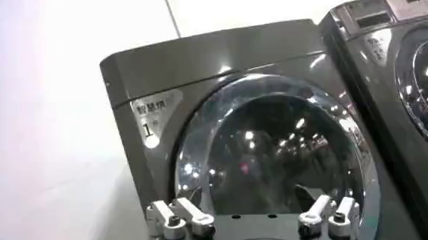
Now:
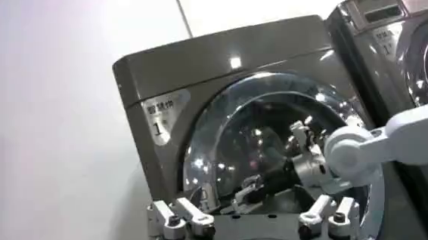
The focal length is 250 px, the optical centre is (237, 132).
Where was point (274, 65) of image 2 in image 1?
[268, 67]
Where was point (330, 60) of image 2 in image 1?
[323, 63]
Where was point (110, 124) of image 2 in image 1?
[94, 127]
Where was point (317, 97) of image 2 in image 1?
[311, 100]
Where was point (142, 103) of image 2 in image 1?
[131, 103]
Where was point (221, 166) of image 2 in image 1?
[212, 171]
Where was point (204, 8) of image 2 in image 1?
[194, 12]
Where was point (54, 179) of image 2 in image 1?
[32, 185]
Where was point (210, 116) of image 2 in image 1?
[203, 117]
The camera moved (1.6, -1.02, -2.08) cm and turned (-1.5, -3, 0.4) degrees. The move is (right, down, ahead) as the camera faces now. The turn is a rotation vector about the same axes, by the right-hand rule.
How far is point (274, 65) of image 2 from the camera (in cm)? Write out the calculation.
In image 1: (268, 67)
Lens distortion: small
With the camera's turn undone = (268, 67) rotated by (1.5, 3, -0.4) degrees = (281, 59)
Parallax in x = 281 - 274 = 7 px, too small to triangulate
Estimated depth: about 71.8 cm
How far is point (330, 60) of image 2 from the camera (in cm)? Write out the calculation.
In image 1: (323, 63)
Lens distortion: small
With the camera's turn undone = (323, 63) rotated by (1.5, 3, -0.4) degrees = (338, 54)
Parallax in x = 338 - 330 = 8 px, too small to triangulate
Estimated depth: about 77.3 cm
